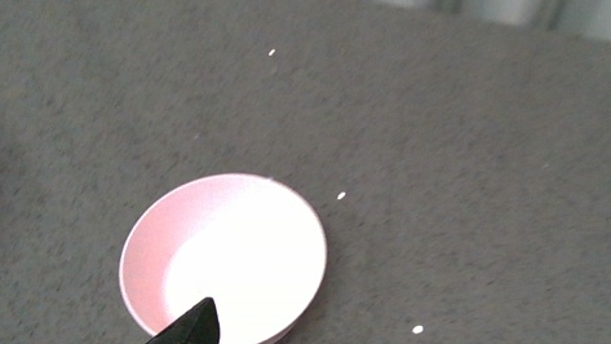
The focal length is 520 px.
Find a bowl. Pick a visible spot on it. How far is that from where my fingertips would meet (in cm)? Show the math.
Where the fingertips would meet: pixel (417, 312), depth ≈ 10.0 cm
Bowl: pixel (237, 238), depth ≈ 36.3 cm
Ahead = object depth - fingertip depth = 36.3 - 10.0 = 26.3 cm
Right of the fingertips ≈ -10.6 cm
Down from the fingertips ≈ 0.7 cm
Distance = √(ahead² + right² + down²) = √(26.3² + (-10.6)² + 0.7²) = 28.4 cm
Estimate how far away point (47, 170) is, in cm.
38.2
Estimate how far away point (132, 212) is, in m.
0.368
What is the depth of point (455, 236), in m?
0.385
